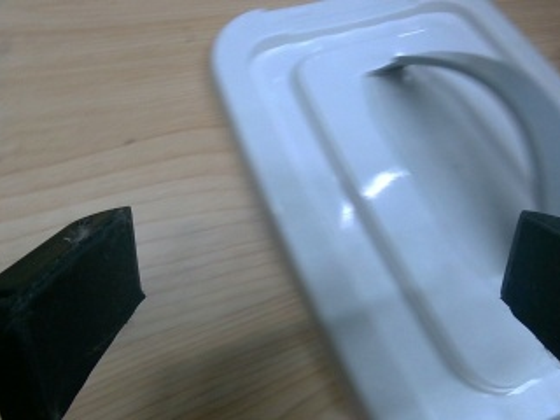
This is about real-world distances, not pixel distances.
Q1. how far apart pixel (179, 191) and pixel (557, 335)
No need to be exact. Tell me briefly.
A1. The estimated distance from pixel (557, 335) to pixel (179, 191) is 0.14 metres.

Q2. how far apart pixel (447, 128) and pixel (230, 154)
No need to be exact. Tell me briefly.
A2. The estimated distance from pixel (230, 154) to pixel (447, 128) is 0.11 metres.

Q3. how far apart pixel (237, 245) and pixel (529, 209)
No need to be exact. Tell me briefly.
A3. The estimated distance from pixel (529, 209) to pixel (237, 245) is 0.14 metres.

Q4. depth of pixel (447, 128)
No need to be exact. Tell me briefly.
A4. Pixel (447, 128) lies at roughly 0.19 metres from the camera.

